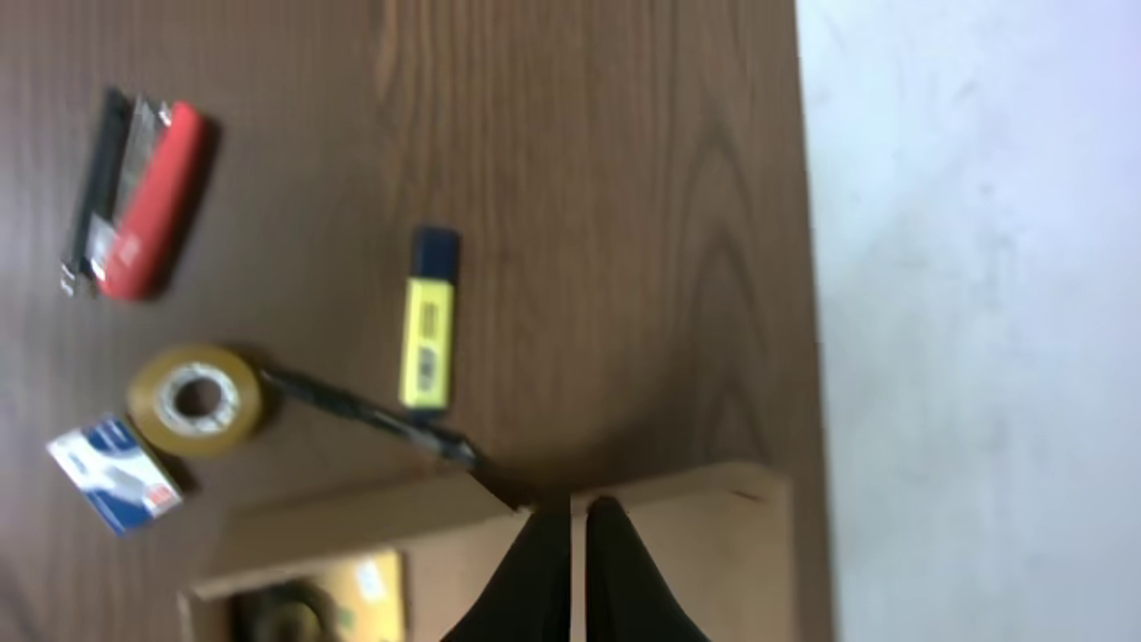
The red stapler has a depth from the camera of twenty-eight centimetres.
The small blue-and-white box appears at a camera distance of twenty-eight centimetres.
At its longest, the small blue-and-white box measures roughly six centimetres.
